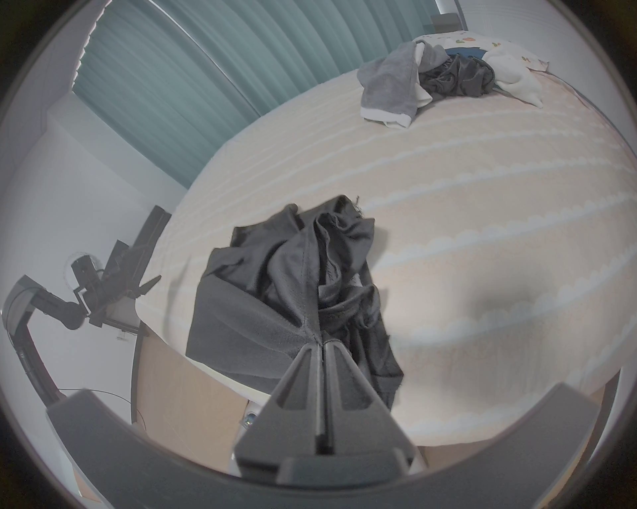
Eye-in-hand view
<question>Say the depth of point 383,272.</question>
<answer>approximately 0.159 m</answer>
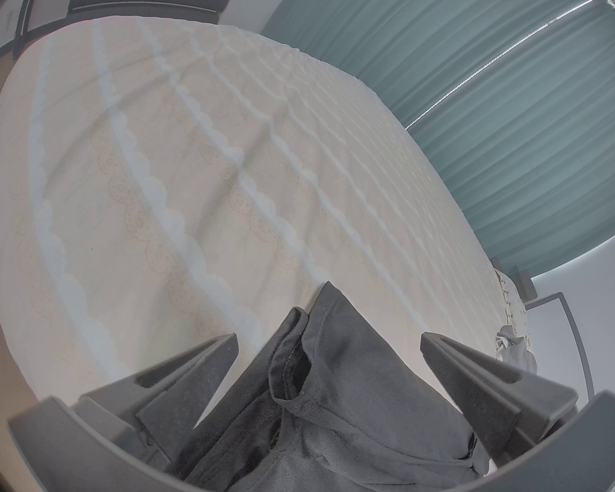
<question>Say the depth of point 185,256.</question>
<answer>approximately 0.119 m</answer>
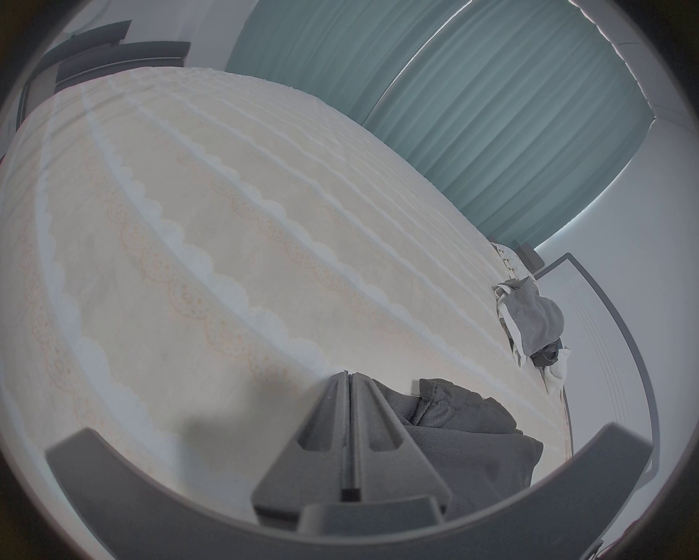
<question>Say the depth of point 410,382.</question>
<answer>approximately 0.127 m</answer>
